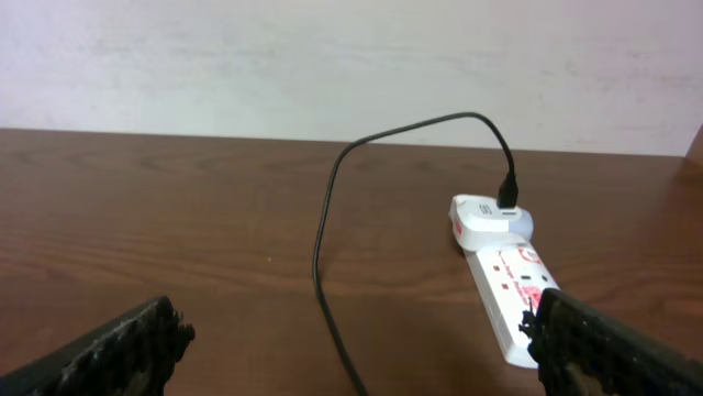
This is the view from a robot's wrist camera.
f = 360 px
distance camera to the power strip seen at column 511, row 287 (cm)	30.1
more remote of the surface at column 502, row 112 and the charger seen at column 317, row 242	surface at column 502, row 112
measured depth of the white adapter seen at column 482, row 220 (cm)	33.0
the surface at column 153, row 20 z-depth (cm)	53.3
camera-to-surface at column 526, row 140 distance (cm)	62.0
